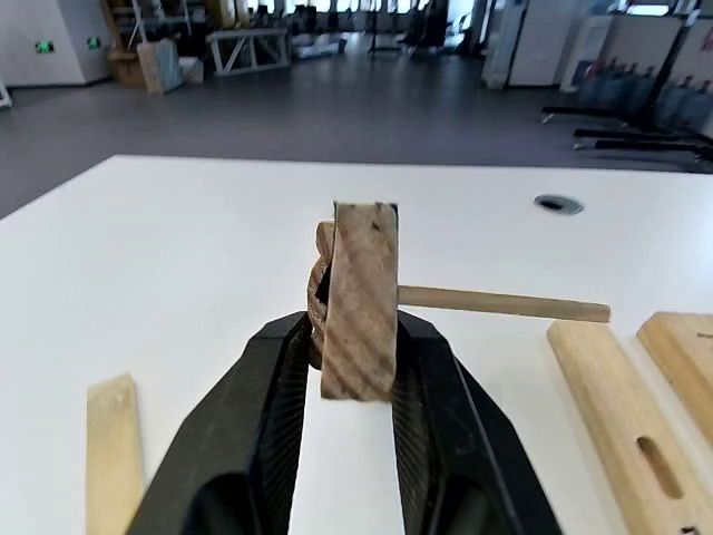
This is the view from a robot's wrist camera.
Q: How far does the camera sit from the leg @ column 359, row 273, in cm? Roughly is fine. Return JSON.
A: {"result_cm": 8}
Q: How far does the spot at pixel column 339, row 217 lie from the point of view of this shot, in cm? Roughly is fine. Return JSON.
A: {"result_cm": 8}
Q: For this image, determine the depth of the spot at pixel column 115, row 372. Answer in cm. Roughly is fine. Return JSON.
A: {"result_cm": 22}
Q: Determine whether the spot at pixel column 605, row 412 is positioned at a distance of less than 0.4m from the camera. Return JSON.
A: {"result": true}
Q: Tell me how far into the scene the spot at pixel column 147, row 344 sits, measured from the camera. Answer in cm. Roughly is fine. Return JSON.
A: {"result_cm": 24}
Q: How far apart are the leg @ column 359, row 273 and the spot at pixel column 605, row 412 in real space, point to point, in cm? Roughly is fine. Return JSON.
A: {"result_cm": 19}
